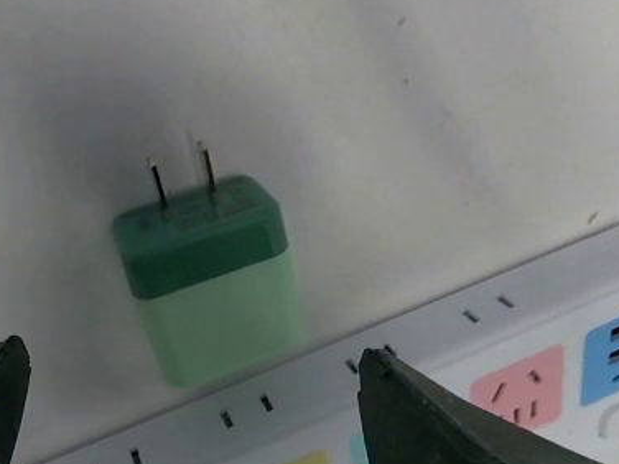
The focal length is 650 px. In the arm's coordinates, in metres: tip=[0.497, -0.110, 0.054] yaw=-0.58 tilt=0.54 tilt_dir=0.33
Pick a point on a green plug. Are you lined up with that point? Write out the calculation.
Green plug: pixel (206, 278)
Spot straight below the gripper: (174, 329)
Gap right in the image ≈ 0.008 m
Gap up in the image ≈ 0.014 m
Image right, in the arm's axes = (cos(yaw), sin(yaw)) = (cos(-0.58), sin(-0.58)) = (0.836, -0.548)
Image up, in the arm's axes = (-sin(yaw), cos(yaw)) = (0.548, 0.836)
Move = gap right × image right + gap up × image up = 0.008 × (0.836, -0.548) + 0.014 × (0.548, 0.836) = (0.014, 0.007) m
New position = tip + move = (0.497, -0.110) + (0.014, 0.007) = (0.511, -0.103) m
Length of the move = √(0.014² + 0.007²) = 0.016 m
Lined up (within 0.02 m)? 0.016 < 0.02, so yes
